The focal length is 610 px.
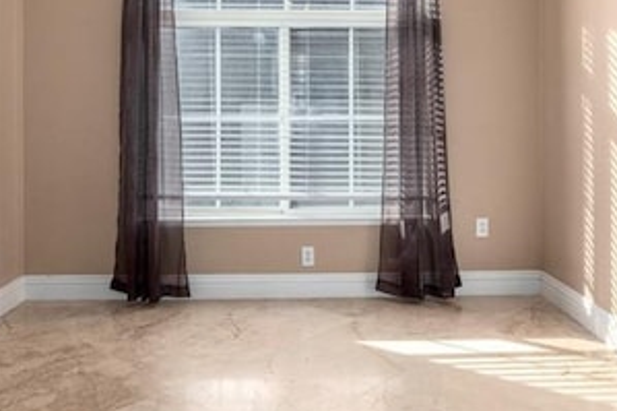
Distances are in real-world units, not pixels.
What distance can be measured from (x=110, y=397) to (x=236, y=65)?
2012mm

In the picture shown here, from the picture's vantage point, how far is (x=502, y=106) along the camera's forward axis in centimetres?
373

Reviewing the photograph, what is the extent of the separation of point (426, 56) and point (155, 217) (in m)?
1.84

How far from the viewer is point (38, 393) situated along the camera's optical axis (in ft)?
8.65

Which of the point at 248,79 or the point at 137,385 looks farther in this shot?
the point at 248,79

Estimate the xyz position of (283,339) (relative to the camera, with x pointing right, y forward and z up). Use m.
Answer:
(-0.13, 3.20, -0.65)

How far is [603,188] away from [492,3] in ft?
4.26

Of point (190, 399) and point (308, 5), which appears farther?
point (308, 5)

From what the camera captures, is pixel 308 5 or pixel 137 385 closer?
pixel 137 385

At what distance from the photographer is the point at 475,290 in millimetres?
3878

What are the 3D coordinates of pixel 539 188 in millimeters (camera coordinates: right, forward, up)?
(1415, 3821, 120)

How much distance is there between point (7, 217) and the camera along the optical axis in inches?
142

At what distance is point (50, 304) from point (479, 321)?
247 centimetres

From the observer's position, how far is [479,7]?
11.9ft

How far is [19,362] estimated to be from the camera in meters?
2.94

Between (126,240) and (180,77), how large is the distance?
40.3 inches

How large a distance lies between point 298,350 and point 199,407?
2.23 feet

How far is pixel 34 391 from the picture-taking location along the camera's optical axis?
8.71ft

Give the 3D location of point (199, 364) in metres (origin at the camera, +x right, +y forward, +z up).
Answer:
(-0.50, 2.90, -0.70)

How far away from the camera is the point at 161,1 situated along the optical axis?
11.4 feet

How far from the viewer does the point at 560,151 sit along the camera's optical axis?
3.55 metres
